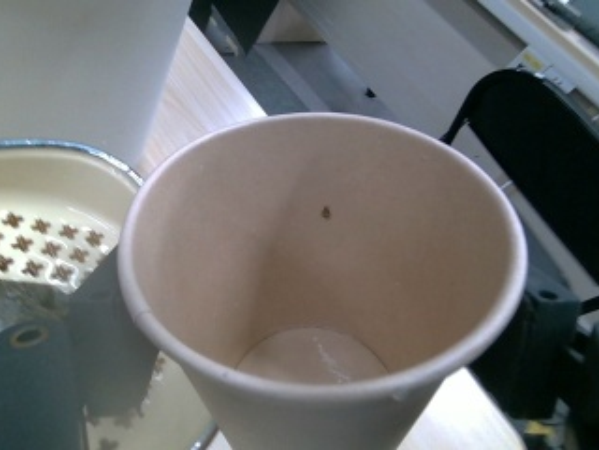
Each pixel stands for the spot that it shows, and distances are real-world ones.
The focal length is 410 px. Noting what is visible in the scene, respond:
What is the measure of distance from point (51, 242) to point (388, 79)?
1588mm

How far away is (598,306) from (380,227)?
0.826 meters

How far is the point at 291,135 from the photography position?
98 millimetres

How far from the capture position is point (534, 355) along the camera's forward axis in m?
0.074

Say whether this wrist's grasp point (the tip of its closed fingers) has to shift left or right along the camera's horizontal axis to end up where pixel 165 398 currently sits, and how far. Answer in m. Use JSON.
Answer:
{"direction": "left", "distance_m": 0.048}

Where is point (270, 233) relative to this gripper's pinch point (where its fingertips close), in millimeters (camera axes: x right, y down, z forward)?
(-8, -4, 6)

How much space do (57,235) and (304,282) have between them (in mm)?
113

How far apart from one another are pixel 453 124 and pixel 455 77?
1.973 feet

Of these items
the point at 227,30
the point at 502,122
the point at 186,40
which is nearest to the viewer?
the point at 186,40

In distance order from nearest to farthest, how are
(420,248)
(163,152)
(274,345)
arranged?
(420,248) < (274,345) < (163,152)

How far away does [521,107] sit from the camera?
755 mm

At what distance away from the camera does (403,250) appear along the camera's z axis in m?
0.104

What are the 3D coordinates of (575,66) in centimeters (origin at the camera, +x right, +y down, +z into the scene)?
(74.5, -42.9, 116.2)

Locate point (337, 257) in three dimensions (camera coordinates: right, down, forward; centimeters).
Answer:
(1.1, 1.0, 12.6)

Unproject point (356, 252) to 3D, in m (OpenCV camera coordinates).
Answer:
(0.016, 0.008, 0.120)

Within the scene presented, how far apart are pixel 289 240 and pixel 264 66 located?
1.849 meters

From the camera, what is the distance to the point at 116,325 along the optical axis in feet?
0.220

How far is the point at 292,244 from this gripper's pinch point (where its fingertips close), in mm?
12

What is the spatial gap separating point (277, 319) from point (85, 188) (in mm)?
105

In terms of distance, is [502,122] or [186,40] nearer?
[186,40]

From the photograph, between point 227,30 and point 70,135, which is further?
point 227,30

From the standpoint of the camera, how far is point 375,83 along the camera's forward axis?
5.329 feet

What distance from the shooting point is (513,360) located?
0.077 meters

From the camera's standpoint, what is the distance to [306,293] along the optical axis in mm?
139

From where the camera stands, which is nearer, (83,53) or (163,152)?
(83,53)

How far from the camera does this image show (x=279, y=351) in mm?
137

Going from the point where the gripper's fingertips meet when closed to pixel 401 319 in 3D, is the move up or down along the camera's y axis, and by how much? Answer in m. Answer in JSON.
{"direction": "down", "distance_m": 0.019}
